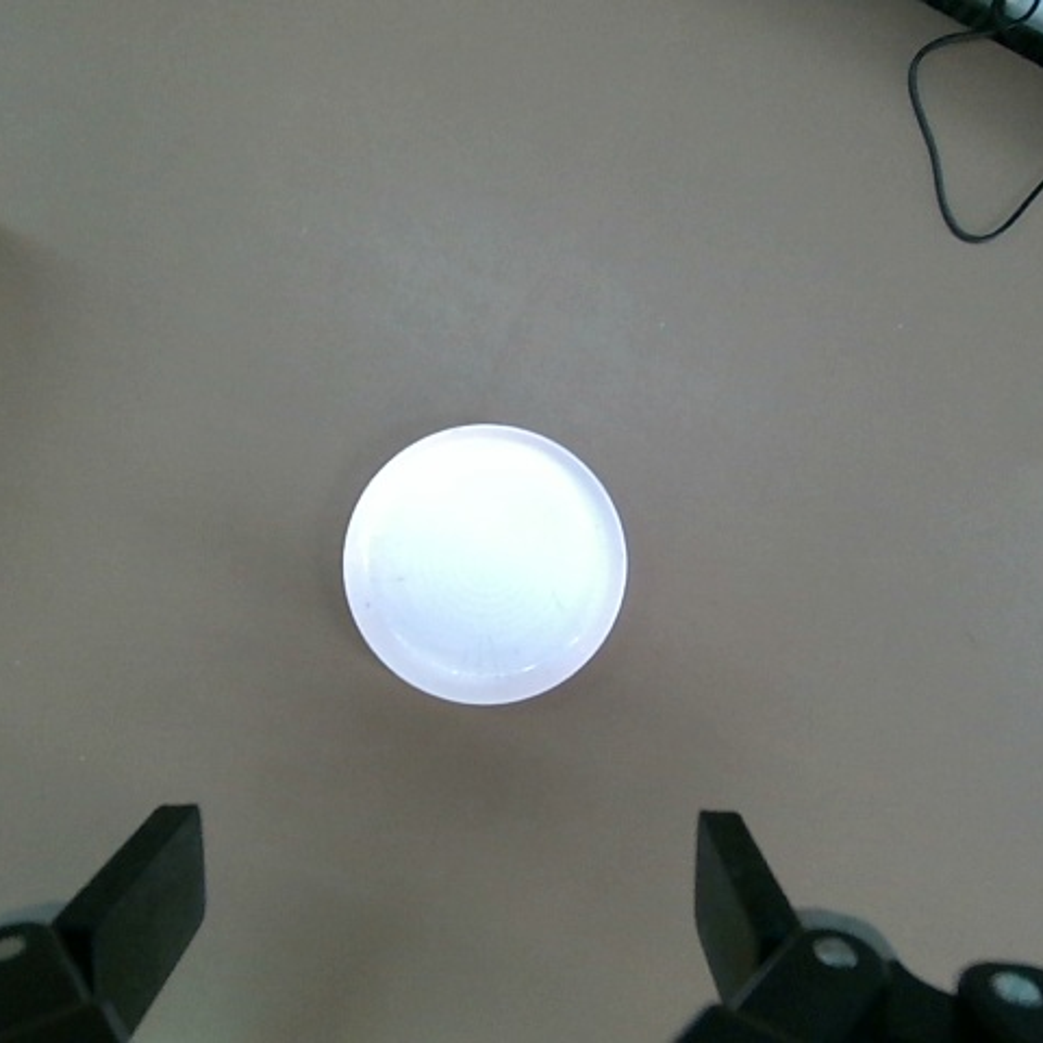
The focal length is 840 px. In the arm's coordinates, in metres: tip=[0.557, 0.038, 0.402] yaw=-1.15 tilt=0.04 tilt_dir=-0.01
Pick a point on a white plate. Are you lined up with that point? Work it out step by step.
White plate: at (487, 563)
Where the gripper would land: (483, 564)
Offset right in the picture ≈ 0.004 m
Offset up in the picture ≈ 0.001 m
Picture right, in the arm's axes = (cos(yaw), sin(yaw)) = (cos(-1.15), sin(-1.15)) = (0.408, -0.913)
Picture up, in the arm's axes = (-sin(yaw), cos(yaw)) = (0.913, 0.408)
Move = offset right × picture right + offset up × picture up = 0.004 × (0.408, -0.913) + 0.001 × (0.913, 0.408) = (0.003, -0.003) m
Goal = tip + move = (0.557, 0.038) + (0.003, -0.003) = (0.560, 0.035) m
Distance to move = √(0.003² + (-0.003)²) = 0.004 m
Lined up (within 0.02 m)? 0.004 < 0.02, so yes
